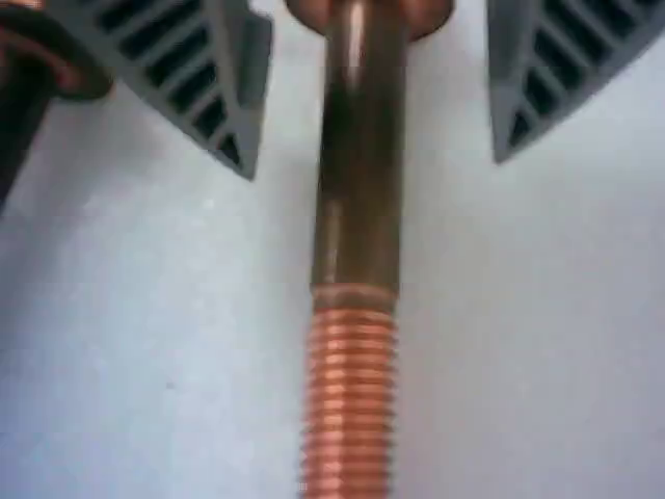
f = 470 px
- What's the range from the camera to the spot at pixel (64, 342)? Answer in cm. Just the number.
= 15.7
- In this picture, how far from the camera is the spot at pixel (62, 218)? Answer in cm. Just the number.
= 13.8
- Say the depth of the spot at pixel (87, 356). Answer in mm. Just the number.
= 159
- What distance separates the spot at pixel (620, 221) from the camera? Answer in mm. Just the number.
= 136
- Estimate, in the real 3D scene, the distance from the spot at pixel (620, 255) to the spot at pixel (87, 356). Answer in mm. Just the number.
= 173
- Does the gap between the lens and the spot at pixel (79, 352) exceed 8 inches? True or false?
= false
